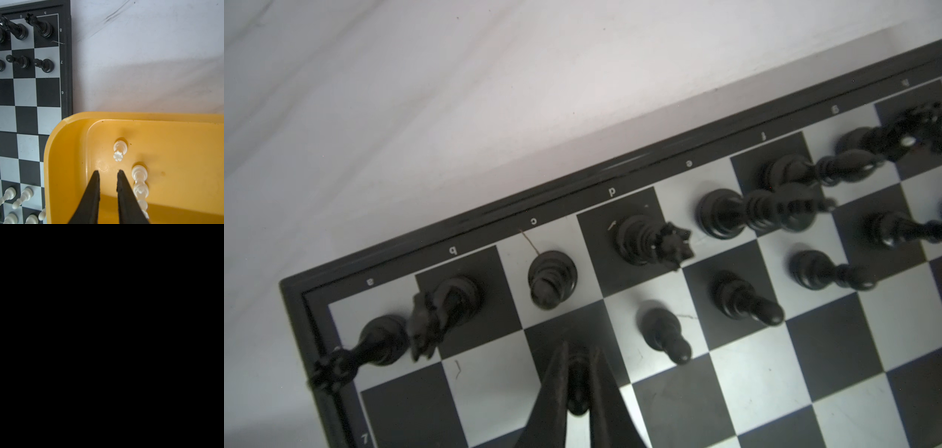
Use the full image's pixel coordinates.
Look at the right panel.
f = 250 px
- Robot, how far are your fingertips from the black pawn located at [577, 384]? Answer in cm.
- 0.8 centimetres.
